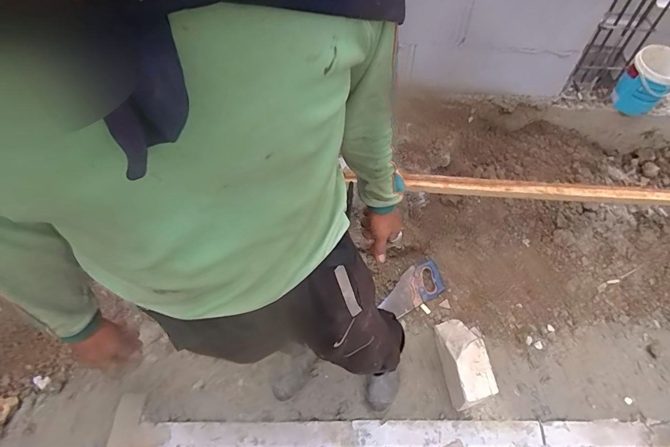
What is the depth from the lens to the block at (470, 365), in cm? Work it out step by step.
Opposite edges: (451, 319), (477, 404)
Physical span across the view ~ 27.3 cm
Span in pixels = sqrt((477 - 451)**2 + (404 - 319)**2) = 89 px
Focal length ~ 370 px
Distance from the camera = focal length * physical span / span in pixels = 370 * 27.3 / 89 = 113.5 cm
